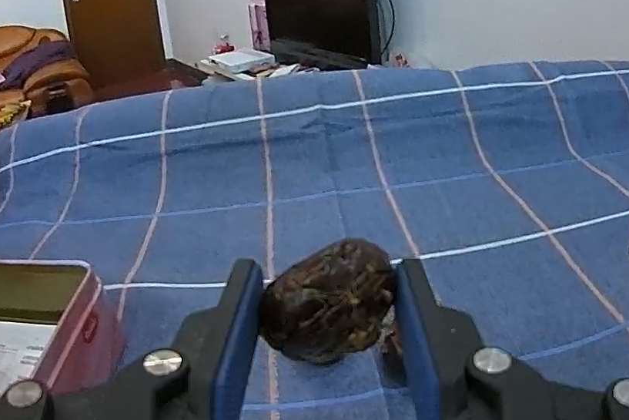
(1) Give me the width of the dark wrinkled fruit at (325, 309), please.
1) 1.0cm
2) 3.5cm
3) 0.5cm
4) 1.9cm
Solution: 2
